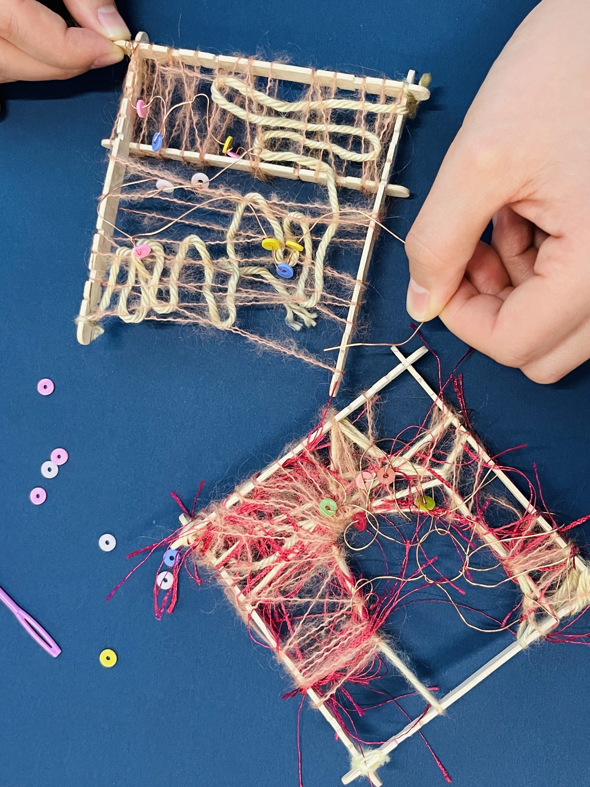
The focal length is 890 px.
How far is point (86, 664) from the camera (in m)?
0.340
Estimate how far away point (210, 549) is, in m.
0.317
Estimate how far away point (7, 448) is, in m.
0.341
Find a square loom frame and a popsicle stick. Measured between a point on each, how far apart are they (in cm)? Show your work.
Square loom frame: pixel (240, 164), depth ≈ 31.3 cm
Popsicle stick: pixel (367, 248), depth ≈ 30.1 cm
Gap in the image plane ≈ 5.4 cm
Depth gap = 31.3 - 30.1 = 1.2 cm
Straight-line distance = sqrt(gap in the image plane^2 + depth gap^2) = sqrt(5.4^2 + 1.2^2) = 5.5 cm
